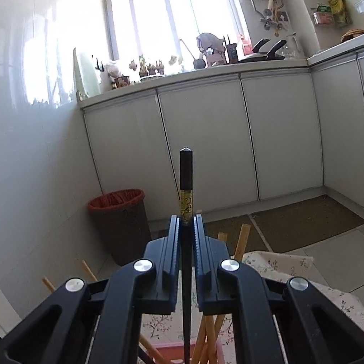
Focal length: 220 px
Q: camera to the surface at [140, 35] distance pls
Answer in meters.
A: 1.475 m
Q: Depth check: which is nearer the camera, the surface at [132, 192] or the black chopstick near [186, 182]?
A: The black chopstick near [186, 182]
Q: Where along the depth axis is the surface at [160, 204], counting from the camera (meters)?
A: 1.140 m
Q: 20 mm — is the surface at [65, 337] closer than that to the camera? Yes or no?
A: No
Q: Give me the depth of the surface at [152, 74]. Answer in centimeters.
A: 149.8 cm
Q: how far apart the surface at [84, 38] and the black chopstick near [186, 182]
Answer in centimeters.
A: 140.8 cm
